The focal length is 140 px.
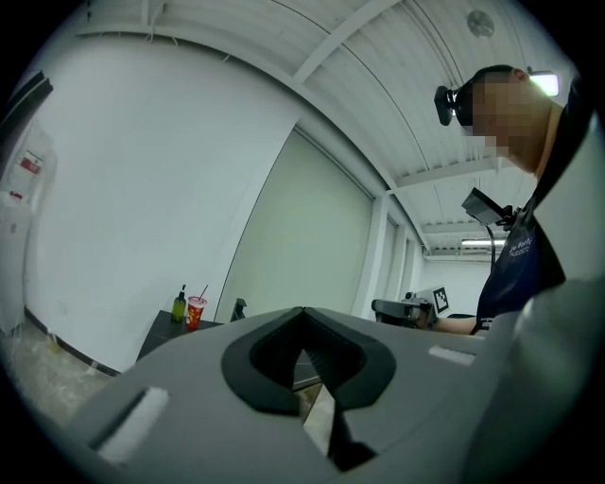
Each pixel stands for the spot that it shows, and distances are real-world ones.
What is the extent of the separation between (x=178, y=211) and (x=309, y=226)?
1028 mm

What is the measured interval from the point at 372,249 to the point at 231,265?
168.3 cm

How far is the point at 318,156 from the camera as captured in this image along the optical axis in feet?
4.700

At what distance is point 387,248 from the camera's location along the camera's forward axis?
2.315 meters

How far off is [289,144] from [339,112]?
2.081ft

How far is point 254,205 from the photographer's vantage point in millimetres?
1003

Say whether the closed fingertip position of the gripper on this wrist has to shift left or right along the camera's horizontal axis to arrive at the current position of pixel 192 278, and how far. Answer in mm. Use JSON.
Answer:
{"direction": "left", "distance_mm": 639}

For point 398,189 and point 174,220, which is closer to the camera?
point 174,220

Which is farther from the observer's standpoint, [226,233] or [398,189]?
[398,189]

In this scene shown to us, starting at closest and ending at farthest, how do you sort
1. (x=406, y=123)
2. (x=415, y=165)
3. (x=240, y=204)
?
(x=240, y=204) → (x=406, y=123) → (x=415, y=165)

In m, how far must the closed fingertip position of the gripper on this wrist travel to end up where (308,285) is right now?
1.258

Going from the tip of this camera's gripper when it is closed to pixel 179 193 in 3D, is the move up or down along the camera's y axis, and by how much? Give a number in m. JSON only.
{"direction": "up", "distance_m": 0.319}

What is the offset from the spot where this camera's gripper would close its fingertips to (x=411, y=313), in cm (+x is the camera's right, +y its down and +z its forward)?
(25.1, 12.0, 15.4)

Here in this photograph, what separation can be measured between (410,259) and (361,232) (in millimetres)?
2052

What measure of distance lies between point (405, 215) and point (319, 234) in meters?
2.093

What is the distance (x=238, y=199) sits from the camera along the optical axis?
86.8 cm

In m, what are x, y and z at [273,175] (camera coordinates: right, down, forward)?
(-0.232, -0.542, 1.139)

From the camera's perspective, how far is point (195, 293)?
0.703 metres

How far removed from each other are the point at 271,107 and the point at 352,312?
2384 mm

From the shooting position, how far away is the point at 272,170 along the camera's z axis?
1.134 meters

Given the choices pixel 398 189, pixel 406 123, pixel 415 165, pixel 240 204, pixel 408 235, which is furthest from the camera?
pixel 408 235

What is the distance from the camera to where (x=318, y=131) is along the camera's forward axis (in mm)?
1289

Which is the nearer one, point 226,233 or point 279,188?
point 226,233

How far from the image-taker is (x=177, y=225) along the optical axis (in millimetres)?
658

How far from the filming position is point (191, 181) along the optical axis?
696mm

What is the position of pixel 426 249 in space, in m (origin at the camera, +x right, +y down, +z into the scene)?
(3.583, 0.277, 3.312)

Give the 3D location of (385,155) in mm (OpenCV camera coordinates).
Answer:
(1113, -1114, 1578)
